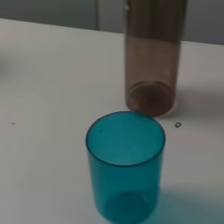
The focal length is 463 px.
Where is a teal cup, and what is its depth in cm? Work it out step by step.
Pixel: (124, 169)
Edge pixels: (90, 169), (160, 169)
Size in the image = 160 - 90 = 70 px
Real size ~ 6.1 cm
Distance from the camera = focal length * real size / size in the image = 463 * 6.1 / 70 = 40.3 cm
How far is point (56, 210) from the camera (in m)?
0.465
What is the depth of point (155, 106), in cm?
56.1
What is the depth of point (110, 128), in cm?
43.2
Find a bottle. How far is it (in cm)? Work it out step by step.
Pixel: (154, 51)
Edge pixels: (125, 52), (180, 52)
Size in the image = 180 - 125 = 55 px
Real size ~ 6.2 cm
Distance from the camera = focal length * real size / size in the image = 463 * 6.2 / 55 = 52.2 cm
